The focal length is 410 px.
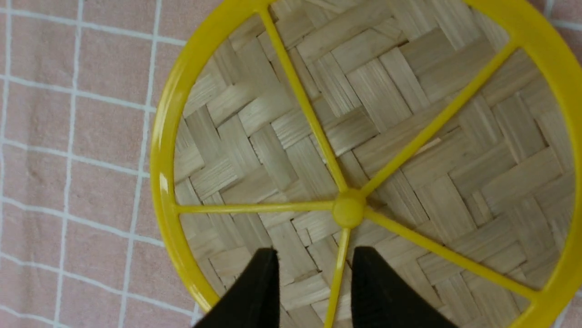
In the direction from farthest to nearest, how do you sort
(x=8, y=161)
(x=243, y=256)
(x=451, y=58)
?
(x=8, y=161), (x=243, y=256), (x=451, y=58)

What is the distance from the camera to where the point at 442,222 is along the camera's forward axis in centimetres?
19.4

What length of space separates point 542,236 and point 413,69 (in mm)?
95

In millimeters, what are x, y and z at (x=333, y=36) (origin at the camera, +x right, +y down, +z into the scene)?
(15, -62, 189)

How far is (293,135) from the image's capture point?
20.1 centimetres

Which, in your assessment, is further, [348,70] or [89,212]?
[89,212]

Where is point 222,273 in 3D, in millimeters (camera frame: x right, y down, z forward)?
(-43, 56, 228)

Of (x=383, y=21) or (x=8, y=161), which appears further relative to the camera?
(x=8, y=161)

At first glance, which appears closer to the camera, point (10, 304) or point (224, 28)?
point (224, 28)

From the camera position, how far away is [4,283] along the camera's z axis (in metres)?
0.30

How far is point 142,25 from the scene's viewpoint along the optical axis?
9.08 inches

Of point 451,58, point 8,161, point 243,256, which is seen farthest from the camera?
point 8,161

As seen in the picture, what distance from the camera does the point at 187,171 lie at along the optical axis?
0.720ft

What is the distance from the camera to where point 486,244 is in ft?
0.63

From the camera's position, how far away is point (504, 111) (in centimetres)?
18.1

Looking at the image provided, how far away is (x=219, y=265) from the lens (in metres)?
0.23

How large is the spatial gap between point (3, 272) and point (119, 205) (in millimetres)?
116

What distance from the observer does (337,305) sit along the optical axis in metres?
0.21

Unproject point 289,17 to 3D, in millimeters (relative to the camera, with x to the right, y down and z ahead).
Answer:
(-5, -72, 193)

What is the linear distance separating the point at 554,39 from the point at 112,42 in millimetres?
224

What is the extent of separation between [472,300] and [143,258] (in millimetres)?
194

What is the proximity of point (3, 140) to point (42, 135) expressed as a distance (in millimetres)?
32
